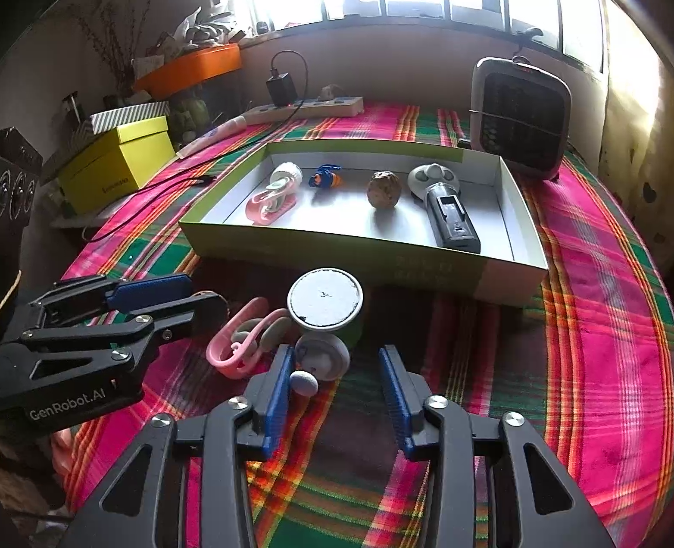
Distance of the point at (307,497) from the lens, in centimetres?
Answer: ~8.4 centimetres
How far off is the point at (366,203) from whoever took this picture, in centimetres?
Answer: ~21.4 centimetres
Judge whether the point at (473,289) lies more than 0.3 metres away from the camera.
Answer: No
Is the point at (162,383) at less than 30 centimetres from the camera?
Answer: Yes
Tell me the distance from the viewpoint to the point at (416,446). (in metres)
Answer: ~0.062 metres
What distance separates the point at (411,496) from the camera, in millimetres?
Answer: ~80 millimetres
